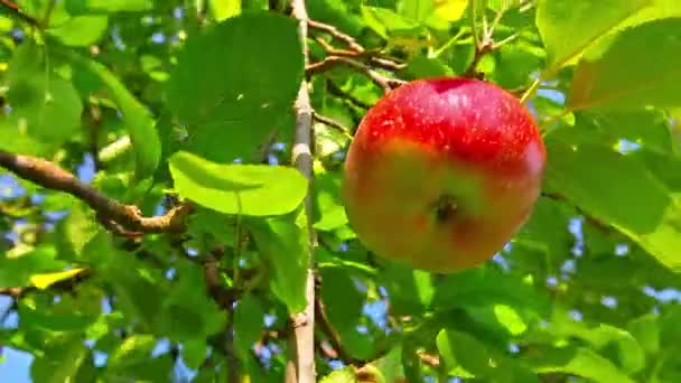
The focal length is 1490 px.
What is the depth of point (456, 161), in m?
0.497
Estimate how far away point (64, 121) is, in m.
0.514
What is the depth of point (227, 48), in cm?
51.0
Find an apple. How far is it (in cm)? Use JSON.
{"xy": [442, 174], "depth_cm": 49.9}
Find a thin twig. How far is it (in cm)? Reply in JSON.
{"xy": [357, 67], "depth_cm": 61.6}
